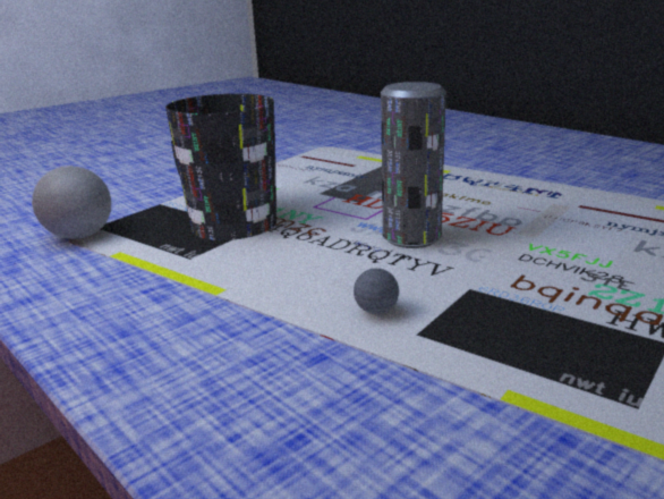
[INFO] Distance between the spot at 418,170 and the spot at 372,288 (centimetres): 13.4
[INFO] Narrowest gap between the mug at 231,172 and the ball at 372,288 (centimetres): 16.5
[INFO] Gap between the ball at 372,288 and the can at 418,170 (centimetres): 9.4
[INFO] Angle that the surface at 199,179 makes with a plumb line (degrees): 4
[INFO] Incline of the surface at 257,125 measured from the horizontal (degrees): 87
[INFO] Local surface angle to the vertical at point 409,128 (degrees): 0
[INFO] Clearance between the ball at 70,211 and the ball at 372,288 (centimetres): 26.7
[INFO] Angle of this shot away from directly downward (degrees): 66
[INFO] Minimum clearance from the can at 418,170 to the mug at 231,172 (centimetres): 10.1
